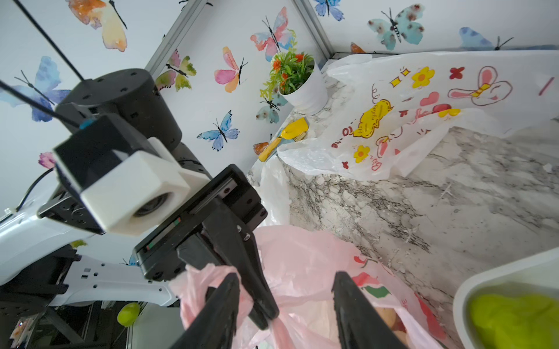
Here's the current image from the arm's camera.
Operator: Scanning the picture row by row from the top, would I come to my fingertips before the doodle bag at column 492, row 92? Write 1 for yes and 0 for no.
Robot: 0
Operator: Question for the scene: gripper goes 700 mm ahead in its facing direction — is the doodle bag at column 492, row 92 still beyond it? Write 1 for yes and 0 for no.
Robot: 0
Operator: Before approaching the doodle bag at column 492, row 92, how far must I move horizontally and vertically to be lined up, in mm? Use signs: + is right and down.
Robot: [330, -57]
